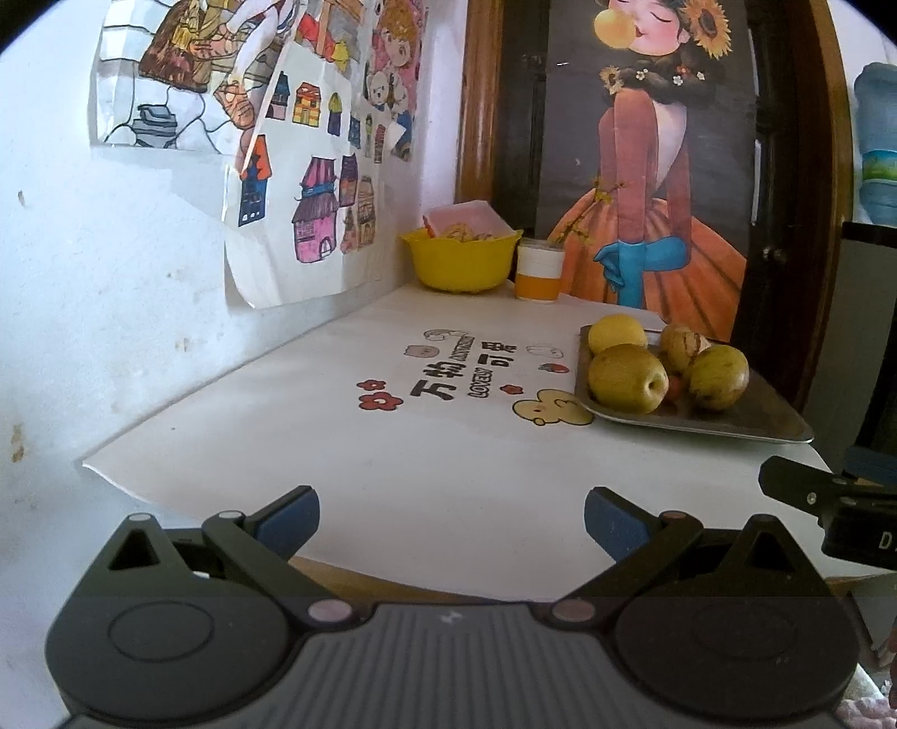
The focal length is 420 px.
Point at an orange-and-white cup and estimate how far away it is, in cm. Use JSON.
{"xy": [539, 270], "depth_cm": 65.5}
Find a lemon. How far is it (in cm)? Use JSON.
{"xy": [616, 332], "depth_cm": 37.5}
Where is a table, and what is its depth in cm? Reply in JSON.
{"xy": [337, 449], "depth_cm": 22.1}
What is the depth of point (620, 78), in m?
0.761
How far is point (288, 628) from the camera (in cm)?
5.3
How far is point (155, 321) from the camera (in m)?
0.218
